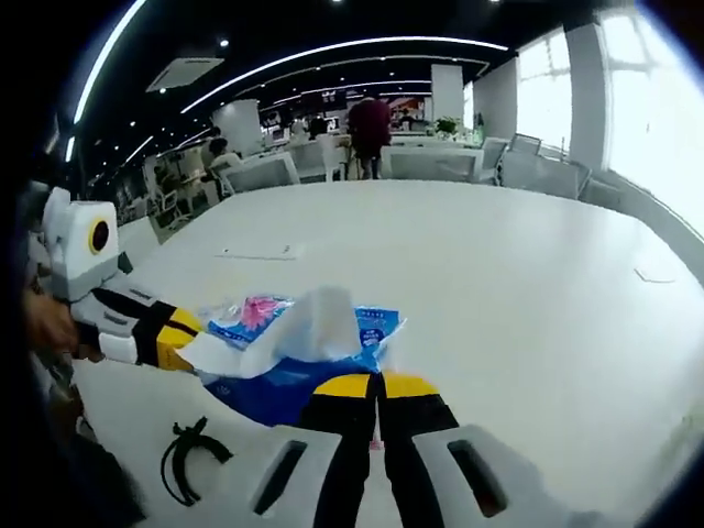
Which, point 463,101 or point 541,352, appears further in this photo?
point 463,101

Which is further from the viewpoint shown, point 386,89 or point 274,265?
point 386,89

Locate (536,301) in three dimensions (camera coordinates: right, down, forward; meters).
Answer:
(0.278, 0.056, 0.319)

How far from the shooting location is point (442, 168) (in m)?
0.888

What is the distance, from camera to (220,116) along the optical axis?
3797 millimetres

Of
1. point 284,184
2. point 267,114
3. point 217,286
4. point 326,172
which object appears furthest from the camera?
point 267,114

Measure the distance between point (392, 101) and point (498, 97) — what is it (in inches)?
97.27

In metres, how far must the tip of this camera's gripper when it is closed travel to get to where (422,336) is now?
0.183

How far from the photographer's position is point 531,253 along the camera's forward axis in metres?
0.432

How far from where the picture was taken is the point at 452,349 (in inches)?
10.80

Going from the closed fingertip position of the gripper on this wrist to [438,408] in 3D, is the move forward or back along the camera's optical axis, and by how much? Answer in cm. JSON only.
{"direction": "back", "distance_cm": 4.9}

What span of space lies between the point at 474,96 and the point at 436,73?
981mm

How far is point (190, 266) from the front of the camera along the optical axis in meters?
0.500

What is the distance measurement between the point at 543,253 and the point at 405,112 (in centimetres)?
527.1

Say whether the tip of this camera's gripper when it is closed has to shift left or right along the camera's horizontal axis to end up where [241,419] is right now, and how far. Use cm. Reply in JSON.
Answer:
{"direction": "left", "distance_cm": 16.5}

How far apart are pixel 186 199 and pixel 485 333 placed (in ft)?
16.966

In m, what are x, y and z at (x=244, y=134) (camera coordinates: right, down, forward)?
(-2.957, -3.146, 4.207)

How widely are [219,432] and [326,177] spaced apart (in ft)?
7.572

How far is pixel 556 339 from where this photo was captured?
25.4cm

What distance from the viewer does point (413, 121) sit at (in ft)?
14.526

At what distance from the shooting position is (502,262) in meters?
0.415

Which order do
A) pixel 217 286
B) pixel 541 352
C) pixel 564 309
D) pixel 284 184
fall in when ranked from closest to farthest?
pixel 541 352 < pixel 564 309 < pixel 217 286 < pixel 284 184

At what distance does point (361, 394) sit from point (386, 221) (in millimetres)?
536

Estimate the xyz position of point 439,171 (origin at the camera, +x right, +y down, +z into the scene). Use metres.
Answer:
(0.290, -0.414, 0.896)

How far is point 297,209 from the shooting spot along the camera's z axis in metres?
0.740

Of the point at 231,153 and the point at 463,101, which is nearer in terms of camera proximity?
the point at 231,153

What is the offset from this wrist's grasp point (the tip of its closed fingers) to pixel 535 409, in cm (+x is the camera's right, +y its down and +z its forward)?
(18.0, 10.9, 5.5)
